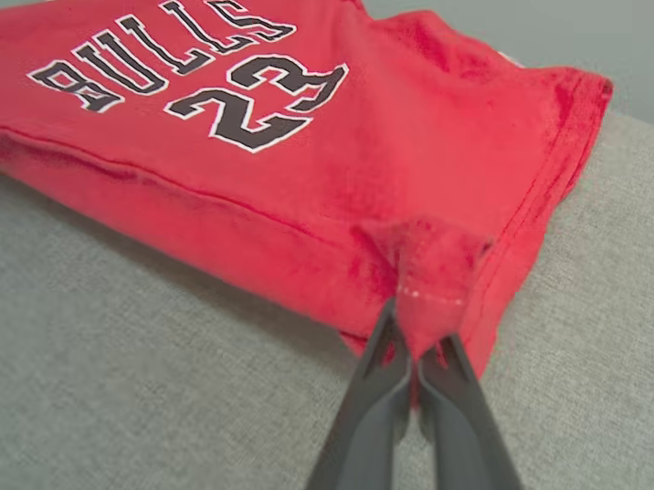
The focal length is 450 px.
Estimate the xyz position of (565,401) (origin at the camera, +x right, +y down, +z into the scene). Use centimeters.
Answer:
(9.3, 6.1, 16.1)

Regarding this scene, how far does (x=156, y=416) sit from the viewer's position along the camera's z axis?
176 millimetres

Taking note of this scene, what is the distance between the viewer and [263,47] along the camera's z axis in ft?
0.967

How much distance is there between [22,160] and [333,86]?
15.8 cm

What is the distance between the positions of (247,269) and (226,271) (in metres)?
0.010

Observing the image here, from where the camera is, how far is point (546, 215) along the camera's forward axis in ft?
0.676

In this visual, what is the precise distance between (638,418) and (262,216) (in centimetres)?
16.9

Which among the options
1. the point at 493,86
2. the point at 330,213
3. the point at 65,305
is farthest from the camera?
the point at 493,86

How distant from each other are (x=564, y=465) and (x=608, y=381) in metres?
0.041

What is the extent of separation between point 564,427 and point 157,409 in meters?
0.155

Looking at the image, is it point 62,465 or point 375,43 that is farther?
point 375,43

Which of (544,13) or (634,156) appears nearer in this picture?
(634,156)

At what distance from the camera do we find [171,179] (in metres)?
0.209

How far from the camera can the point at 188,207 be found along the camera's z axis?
0.669ft

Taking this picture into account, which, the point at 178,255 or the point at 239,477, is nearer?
the point at 239,477

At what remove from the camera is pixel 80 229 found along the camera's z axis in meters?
0.230

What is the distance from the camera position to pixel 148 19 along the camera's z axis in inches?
12.26

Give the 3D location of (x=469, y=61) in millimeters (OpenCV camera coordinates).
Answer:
(87, -113, 273)

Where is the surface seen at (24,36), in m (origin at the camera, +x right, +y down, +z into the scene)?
(-0.188, -0.130, 0.310)

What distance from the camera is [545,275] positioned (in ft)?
0.639

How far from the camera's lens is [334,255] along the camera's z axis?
0.561ft

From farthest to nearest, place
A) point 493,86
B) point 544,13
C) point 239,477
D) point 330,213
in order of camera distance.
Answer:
point 544,13
point 493,86
point 330,213
point 239,477

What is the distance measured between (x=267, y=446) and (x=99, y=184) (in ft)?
0.465
